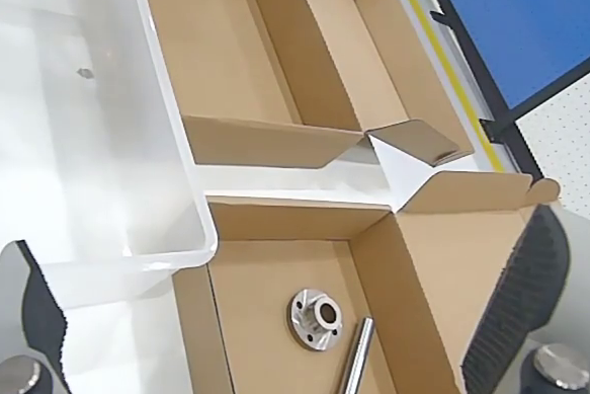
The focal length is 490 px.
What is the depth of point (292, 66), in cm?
57.2
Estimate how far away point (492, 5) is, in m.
2.328
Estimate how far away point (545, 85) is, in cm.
217.6
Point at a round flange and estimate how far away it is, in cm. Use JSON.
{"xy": [315, 315], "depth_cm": 41.2}
